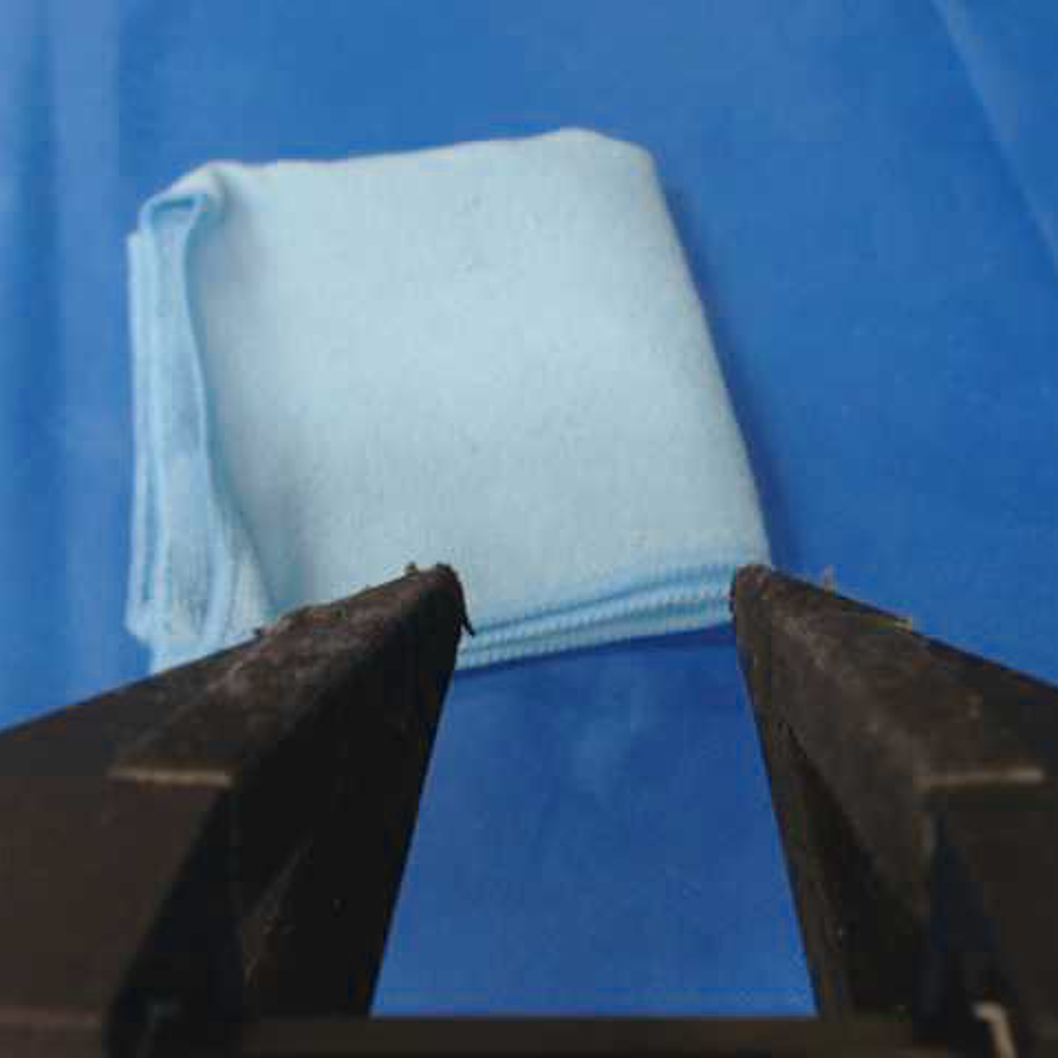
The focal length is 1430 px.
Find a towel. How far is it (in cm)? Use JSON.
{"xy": [417, 358], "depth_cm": 36.5}
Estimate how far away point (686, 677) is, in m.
0.338
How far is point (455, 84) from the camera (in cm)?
43.7
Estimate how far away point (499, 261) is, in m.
0.377
